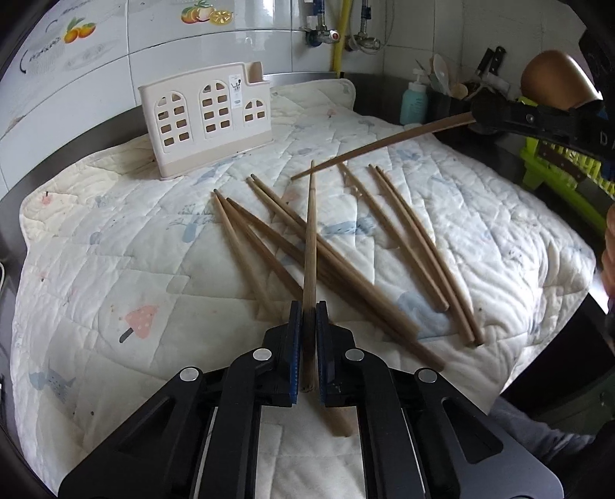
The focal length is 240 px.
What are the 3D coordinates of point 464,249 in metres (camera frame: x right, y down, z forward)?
(0.140, 0.001, 0.182)

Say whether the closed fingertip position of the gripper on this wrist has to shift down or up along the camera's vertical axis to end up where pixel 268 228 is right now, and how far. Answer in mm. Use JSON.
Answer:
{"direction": "up", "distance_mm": 51}

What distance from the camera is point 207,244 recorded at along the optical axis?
18.6cm

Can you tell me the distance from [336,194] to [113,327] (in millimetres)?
236

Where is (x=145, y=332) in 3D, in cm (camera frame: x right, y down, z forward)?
(-11.1, 5.7, 12.4)

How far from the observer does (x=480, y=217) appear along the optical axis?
0.715 feet

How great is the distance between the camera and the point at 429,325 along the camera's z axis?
0.434 feet

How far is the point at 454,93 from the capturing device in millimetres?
417

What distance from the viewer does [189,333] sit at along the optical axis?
5.04 inches

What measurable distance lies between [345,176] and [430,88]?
1.387 feet

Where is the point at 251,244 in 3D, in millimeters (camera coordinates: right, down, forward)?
(-47, -3, 184)

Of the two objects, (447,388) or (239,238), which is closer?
(447,388)

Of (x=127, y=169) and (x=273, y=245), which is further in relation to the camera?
(x=127, y=169)

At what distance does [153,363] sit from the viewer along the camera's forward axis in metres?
0.110

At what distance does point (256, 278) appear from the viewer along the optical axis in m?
0.160

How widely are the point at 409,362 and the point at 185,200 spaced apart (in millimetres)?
258

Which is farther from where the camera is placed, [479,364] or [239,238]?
[239,238]

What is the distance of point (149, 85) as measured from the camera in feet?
0.611

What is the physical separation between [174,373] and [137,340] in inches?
1.56

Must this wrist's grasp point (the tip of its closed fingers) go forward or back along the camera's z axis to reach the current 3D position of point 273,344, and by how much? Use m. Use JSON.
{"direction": "back", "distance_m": 0.043}

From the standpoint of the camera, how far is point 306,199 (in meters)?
0.231

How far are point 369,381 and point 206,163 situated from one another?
1.092ft

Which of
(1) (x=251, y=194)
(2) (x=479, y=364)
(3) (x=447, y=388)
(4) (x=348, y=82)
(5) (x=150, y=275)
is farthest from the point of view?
(4) (x=348, y=82)

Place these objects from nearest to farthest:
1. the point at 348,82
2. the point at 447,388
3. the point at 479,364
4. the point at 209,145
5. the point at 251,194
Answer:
the point at 447,388 → the point at 479,364 → the point at 251,194 → the point at 209,145 → the point at 348,82

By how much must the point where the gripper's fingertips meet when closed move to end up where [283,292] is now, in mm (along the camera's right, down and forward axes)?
(-17, -6, 22)

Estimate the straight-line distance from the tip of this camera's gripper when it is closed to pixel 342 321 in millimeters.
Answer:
24

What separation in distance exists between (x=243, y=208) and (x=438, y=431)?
0.217 metres
